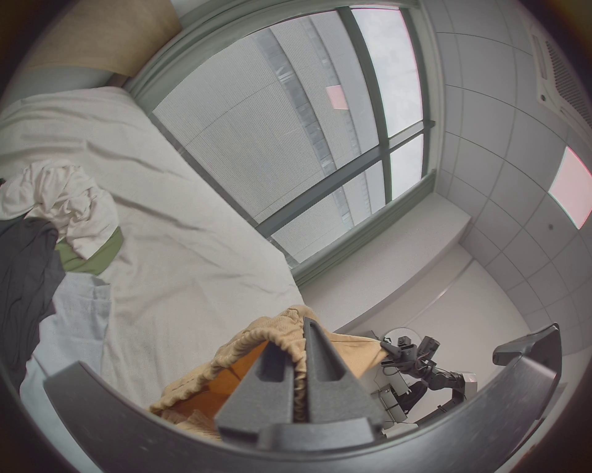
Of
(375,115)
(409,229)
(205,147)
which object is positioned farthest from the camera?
(409,229)

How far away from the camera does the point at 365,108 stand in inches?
46.48

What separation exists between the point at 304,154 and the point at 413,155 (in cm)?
162.7

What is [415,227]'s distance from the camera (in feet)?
6.589

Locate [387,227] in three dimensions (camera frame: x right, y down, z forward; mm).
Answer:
(1370, -134, 2181)

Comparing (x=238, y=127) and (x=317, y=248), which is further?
(x=317, y=248)

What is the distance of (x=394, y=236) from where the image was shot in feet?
6.883

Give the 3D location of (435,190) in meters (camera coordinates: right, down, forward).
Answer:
(2.372, -0.779, 2.106)

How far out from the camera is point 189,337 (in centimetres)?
30.8

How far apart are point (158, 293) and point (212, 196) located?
2.637 feet

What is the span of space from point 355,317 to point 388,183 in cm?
175.8

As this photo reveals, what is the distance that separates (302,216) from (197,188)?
103.7 cm

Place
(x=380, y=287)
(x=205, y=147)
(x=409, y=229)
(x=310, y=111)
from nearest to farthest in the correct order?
(x=205, y=147) → (x=310, y=111) → (x=380, y=287) → (x=409, y=229)

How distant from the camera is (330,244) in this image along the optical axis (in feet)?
6.668

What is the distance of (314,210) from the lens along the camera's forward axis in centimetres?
163.3

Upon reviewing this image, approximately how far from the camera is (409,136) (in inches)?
55.23

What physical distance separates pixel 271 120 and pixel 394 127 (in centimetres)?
141.1

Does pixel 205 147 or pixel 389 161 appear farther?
pixel 389 161

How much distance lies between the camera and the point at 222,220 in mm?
889

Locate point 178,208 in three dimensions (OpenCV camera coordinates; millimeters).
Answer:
(-476, -117, 554)

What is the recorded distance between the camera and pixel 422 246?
72.62 inches

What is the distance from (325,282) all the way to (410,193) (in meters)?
1.761
